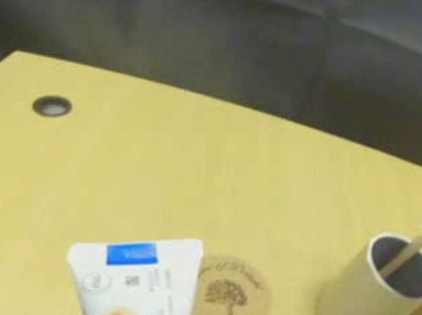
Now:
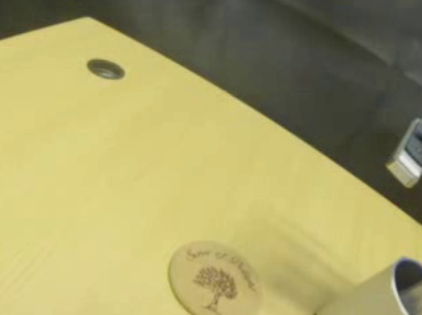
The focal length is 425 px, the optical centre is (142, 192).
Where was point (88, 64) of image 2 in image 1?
[34, 106]
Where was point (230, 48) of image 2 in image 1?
[163, 42]
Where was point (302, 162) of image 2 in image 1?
[269, 140]
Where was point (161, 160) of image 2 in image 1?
[138, 186]
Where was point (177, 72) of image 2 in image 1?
[120, 82]
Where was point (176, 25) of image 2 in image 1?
[103, 33]
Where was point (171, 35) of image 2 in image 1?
[101, 44]
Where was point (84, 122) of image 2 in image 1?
[54, 171]
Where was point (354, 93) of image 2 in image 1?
[297, 55]
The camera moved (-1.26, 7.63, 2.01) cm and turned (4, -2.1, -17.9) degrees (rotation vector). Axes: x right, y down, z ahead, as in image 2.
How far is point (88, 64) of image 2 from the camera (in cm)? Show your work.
Same point in image 1: (34, 106)
Lens distortion: too large to triangulate
Depth by eye ≈ 65.7 cm
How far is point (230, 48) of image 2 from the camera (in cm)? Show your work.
Same point in image 1: (163, 42)
Lens distortion: too large to triangulate
Depth by eye ≈ 77.8 cm
